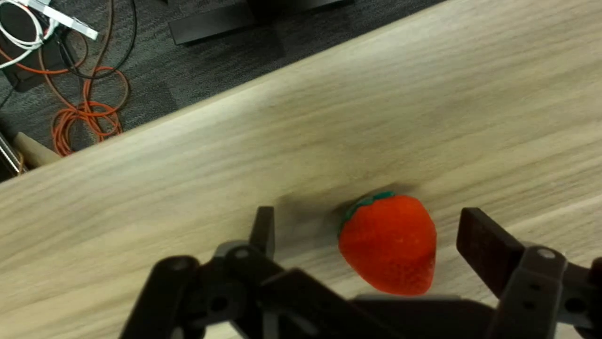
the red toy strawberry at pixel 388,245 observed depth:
14.8 centimeters.
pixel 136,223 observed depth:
18.4 centimeters.
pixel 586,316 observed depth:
11.2 centimeters.
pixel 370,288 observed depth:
20.0 centimeters.
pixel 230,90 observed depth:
17.2 centimeters.
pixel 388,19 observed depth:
115.0 centimeters.
